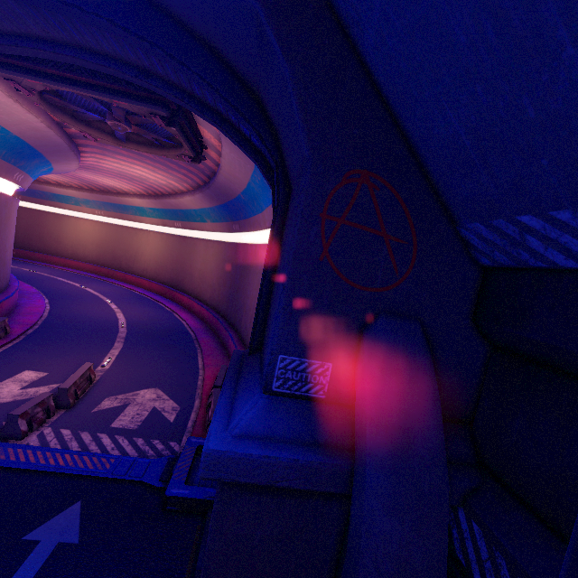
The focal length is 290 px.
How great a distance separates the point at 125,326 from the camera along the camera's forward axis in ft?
70.6

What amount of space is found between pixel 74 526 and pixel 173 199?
1078 inches

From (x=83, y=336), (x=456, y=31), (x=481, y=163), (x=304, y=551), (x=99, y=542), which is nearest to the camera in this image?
(x=456, y=31)

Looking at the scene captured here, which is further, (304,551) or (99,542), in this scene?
(99,542)

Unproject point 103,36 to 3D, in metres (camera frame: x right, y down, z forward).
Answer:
(-4.67, -6.35, 7.27)

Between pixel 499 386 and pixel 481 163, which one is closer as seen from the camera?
pixel 481 163

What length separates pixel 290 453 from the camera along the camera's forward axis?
4.18 metres

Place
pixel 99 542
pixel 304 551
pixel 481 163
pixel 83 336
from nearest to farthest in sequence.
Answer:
pixel 481 163 < pixel 304 551 < pixel 99 542 < pixel 83 336

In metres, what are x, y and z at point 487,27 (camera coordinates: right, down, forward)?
(1.82, -2.40, 2.65)

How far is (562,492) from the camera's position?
138 inches

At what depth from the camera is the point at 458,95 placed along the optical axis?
330 centimetres

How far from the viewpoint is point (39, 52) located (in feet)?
26.6

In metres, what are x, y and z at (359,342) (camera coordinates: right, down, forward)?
(1.16, 0.88, 4.74)

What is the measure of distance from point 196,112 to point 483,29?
318 inches

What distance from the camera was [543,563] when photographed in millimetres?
3346

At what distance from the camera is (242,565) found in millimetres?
4500

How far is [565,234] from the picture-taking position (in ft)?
10.4

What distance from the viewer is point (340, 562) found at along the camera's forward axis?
15.0 feet

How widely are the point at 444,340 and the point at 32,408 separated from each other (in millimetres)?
12122

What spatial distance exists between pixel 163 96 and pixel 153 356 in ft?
44.5

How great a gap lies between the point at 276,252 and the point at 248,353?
2.61 meters

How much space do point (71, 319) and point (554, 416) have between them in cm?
2563

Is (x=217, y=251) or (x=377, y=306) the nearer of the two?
(x=377, y=306)
